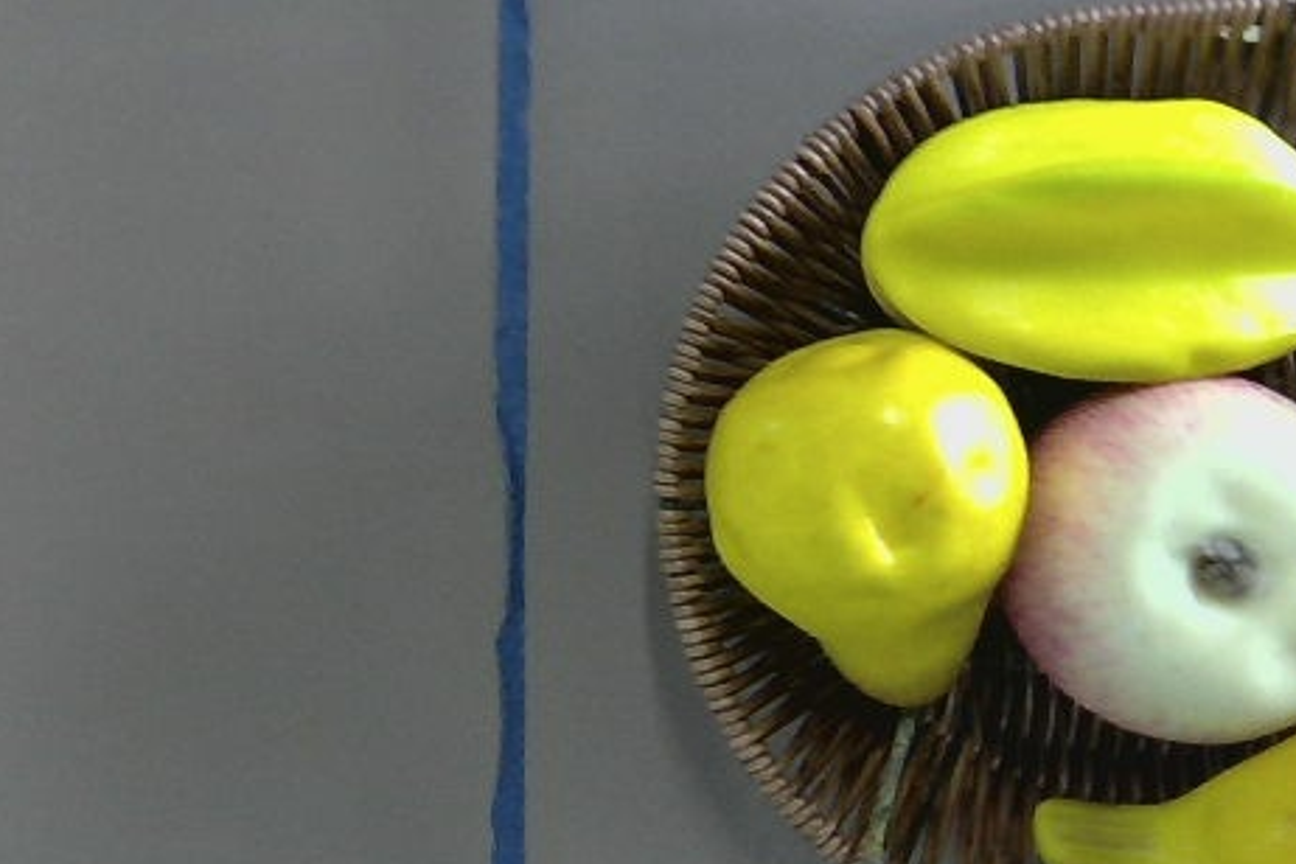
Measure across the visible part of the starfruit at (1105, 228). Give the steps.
True span ≈ 6.7 cm
Edge pixels: (1105, 99), (1105, 380)
Span in pixels = 380 − 99 = 281 px
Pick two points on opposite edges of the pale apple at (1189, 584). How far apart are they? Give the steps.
True span ≈ 7.6 cm
Edge pixels: (1189, 382), (1189, 741)
Span in pixels = 741 − 382 = 359 px
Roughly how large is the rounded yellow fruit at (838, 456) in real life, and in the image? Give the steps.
True span ≈ 7.0 cm
Edge pixels: (752, 379), (991, 591)
Span in pixels = √((991 − 752)² + (591 − 379)²) = 319 px
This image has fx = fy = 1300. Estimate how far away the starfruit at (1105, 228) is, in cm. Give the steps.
Distance = focal length × true span ÷ span in pixels = 1300 × 6.7 ÷ 281 = 31.0 cm
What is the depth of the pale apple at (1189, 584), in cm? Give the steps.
Distance = focal length × true span ÷ span in pixels = 1300 × 7.6 ÷ 359 = 27.5 cm
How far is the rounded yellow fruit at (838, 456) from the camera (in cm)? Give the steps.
Distance = focal length × true span ÷ span in pixels = 1300 × 7.0 ÷ 319 = 28.5 cm
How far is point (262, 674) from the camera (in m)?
0.390
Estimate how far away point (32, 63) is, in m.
0.415
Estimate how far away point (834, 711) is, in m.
0.331
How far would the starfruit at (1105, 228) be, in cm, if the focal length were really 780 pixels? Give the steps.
Distance = focal length × true span ÷ span in pixels = 780 × 6.7 ÷ 281 = 18.6 cm
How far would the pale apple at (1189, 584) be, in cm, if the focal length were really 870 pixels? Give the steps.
Distance = focal length × true span ÷ span in pixels = 870 × 7.6 ÷ 359 = 18.4 cm
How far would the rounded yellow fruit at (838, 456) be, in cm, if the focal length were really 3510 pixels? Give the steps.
Distance = focal length × true span ÷ span in pixels = 3510 × 7.0 ÷ 319 = 77.0 cm
